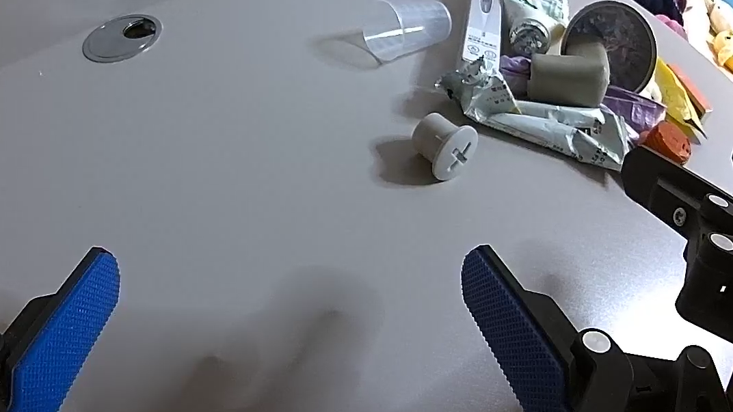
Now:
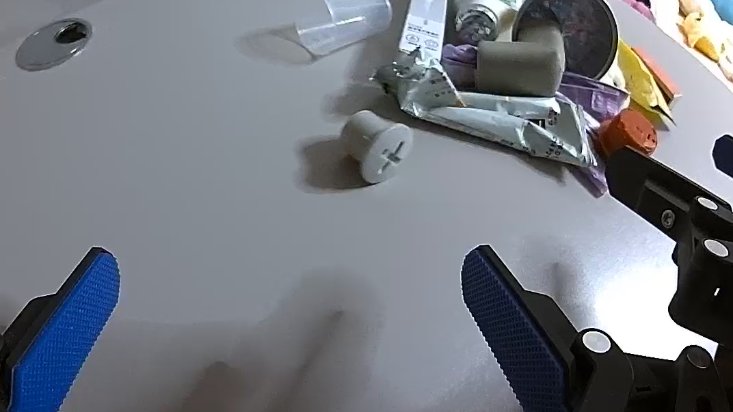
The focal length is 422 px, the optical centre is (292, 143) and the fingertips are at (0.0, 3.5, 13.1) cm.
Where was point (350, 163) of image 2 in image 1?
[421, 162]
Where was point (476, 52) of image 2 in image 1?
[529, 63]
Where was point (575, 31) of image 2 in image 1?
[617, 47]
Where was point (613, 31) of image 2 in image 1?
[652, 47]
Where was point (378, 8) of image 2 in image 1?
[437, 19]
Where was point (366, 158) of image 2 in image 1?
[438, 157]
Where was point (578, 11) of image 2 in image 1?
[620, 29]
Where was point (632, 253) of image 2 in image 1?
[666, 257]
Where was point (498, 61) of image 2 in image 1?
[550, 72]
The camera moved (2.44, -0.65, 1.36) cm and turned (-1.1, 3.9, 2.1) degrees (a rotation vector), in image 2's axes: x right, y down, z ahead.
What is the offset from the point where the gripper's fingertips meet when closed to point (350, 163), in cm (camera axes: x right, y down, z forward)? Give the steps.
Match in image 1: (421, 162)
Lens distortion: too large to triangulate
Estimated depth ≈ 21.3 cm
Right of the camera = (x − centre x) × depth ÷ focal length = (350 − 292) × 21.3 ÷ 422 = 2.9 cm
Down from the camera = (y − centre y) × depth ÷ focal length = (163 − 143) × 21.3 ÷ 422 = 1.0 cm
From the fingertips = (right, down, depth) − fingertips = (2.9, 1.0, 21.3) − (0.0, 3.5, 13.1) = (2.9, -2.5, 8.2) cm
Between the fingers? no
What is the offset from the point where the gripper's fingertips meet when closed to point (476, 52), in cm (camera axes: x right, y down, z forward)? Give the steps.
Match in image 1: (529, 63)
Lens distortion: too large to triangulate
Estimated depth ≈ 24.5 cm
Right of the camera ≈ 11.7 cm
Down from the camera ≈ -5.8 cm
From the fingertips = (right, down, depth) − fingertips = (11.7, -5.8, 24.5) − (0.0, 3.5, 13.1) = (11.7, -9.3, 11.4) cm
Between the fingers? no
